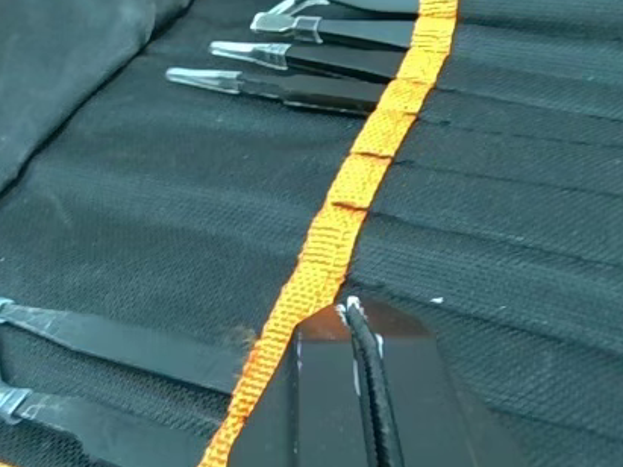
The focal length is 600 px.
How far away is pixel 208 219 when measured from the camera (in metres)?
0.133

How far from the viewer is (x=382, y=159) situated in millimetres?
134

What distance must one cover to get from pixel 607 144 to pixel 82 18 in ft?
0.479

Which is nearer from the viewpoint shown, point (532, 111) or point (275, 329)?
point (275, 329)

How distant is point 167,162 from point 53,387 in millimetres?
62

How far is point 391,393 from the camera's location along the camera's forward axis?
0.068 meters

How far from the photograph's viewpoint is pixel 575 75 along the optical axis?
0.488ft

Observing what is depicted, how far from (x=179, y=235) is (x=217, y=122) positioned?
0.040 meters

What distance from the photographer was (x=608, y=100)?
5.58 inches

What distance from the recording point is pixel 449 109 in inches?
5.67

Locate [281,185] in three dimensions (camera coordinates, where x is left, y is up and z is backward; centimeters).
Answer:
(0.7, 1.1, -13.6)

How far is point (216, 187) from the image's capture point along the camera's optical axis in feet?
0.458

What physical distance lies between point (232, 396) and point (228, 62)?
0.108m

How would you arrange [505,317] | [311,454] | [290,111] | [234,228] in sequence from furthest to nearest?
[290,111]
[234,228]
[505,317]
[311,454]

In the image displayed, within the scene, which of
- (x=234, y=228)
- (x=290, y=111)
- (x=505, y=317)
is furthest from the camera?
(x=290, y=111)

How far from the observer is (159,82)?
0.173 m

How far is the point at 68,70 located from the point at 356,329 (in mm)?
126

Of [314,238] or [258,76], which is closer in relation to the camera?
[314,238]

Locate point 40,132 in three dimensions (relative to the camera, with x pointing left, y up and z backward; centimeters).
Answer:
(7.2, 2.7, -15.9)

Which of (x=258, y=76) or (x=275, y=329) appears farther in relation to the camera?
(x=258, y=76)

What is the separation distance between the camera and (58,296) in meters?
0.122

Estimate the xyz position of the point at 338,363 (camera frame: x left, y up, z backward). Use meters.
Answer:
(-0.003, -0.016, -0.074)

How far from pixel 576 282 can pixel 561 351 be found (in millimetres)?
14
